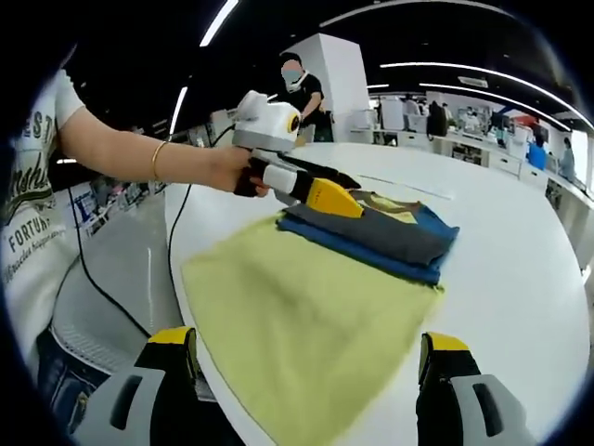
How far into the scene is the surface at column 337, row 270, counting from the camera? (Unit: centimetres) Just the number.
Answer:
25.5
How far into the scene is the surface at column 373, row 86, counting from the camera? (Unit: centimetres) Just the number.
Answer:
436.7
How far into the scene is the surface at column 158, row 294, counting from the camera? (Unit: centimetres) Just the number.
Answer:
28.5
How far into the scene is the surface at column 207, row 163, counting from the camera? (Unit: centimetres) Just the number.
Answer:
21.6
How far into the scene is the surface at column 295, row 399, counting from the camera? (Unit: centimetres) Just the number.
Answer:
13.3
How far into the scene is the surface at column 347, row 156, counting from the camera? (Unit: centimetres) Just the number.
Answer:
82.4
